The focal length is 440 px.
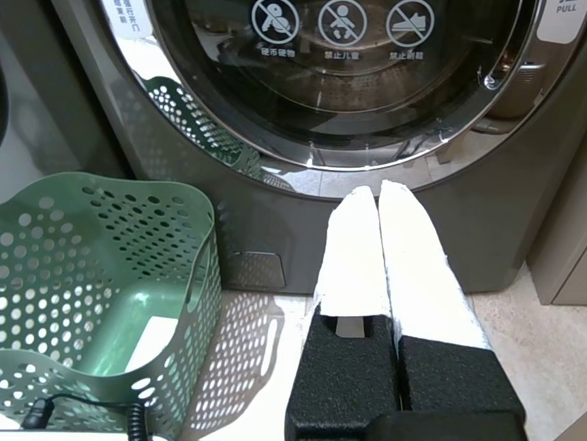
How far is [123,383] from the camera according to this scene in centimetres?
55.7

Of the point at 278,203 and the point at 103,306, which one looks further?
the point at 103,306

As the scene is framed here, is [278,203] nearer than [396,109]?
No

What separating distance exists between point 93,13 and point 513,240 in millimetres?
679

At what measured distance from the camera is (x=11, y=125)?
663mm

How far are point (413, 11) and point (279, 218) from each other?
37.2 centimetres

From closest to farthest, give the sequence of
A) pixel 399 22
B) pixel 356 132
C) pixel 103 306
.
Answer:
pixel 399 22, pixel 356 132, pixel 103 306

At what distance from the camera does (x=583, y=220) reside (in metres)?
0.660

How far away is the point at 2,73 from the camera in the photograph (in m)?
0.607

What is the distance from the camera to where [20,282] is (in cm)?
71.5

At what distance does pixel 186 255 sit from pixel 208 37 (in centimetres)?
41.5

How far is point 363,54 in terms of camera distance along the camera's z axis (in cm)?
49.6

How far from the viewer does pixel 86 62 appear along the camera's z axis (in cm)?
58.2

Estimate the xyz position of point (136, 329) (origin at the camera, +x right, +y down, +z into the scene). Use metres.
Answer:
(-0.292, 0.203, 0.868)

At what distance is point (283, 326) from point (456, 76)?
1.795ft

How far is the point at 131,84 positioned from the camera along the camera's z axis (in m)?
0.573

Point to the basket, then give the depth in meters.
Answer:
(59, 291), 0.780 meters

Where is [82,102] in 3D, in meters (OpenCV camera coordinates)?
(-0.294, -0.166, 0.652)
